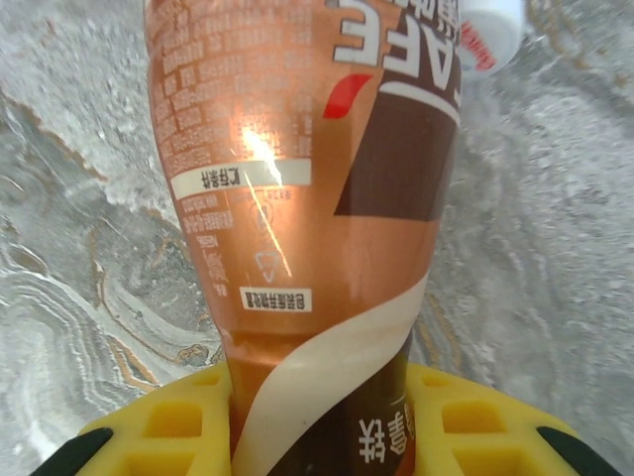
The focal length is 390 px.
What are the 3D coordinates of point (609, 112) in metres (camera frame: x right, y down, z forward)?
(0.105, -0.045, 0.138)

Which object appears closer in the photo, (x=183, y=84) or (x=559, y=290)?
(x=183, y=84)

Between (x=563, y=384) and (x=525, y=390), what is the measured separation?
1.2 cm

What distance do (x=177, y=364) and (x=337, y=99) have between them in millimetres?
100

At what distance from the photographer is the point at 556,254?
4.95 inches

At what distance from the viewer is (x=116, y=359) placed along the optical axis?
0.119m

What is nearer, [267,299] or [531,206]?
[267,299]

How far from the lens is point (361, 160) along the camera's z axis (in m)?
0.052

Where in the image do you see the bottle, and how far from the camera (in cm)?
(297,198), 5.2 cm

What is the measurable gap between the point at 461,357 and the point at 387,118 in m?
0.091

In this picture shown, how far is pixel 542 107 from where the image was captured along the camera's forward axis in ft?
0.456

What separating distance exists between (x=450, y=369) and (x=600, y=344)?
1.88 inches

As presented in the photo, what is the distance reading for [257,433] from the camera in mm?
61

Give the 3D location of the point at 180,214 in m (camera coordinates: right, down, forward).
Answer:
(-0.023, -0.004, 0.064)

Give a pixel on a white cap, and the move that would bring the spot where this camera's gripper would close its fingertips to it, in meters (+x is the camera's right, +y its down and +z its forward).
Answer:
(490, 30), offset (0.047, -0.093, 0.012)

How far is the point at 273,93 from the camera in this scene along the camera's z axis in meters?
0.050

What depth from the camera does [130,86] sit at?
14.3 centimetres

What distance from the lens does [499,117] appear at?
138 mm

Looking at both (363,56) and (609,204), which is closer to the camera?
(363,56)
